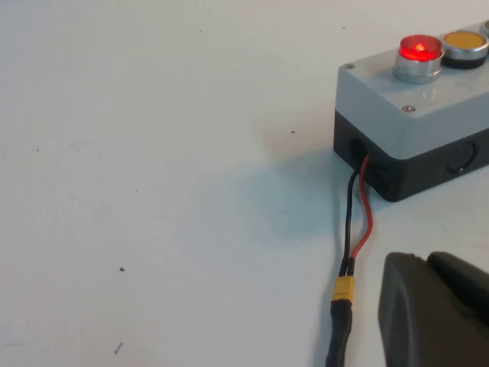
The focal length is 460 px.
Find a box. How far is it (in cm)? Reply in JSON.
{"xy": [428, 115], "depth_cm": 25.0}
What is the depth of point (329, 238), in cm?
27.8
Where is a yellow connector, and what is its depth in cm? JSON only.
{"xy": [342, 290], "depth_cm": 24.4}
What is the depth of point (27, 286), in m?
0.277
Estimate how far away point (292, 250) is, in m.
0.275
